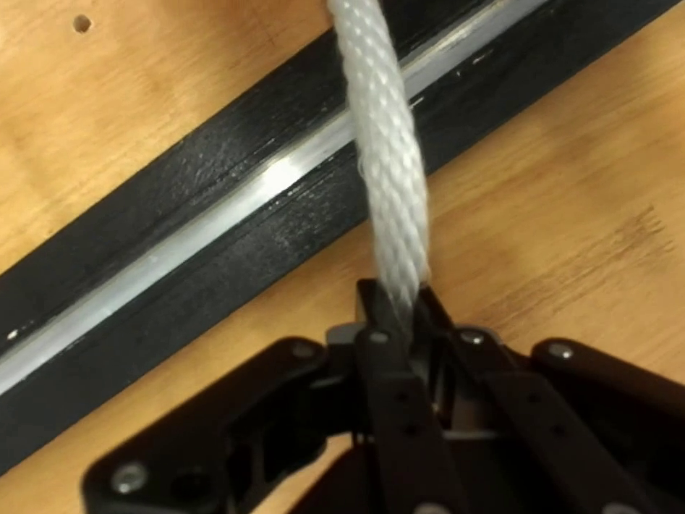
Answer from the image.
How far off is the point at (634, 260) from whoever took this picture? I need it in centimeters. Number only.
25.0
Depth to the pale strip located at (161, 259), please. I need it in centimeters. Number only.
20.7
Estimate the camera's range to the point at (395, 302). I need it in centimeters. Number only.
15.9
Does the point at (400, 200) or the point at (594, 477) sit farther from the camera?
point at (400, 200)
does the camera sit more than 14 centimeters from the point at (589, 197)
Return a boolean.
True
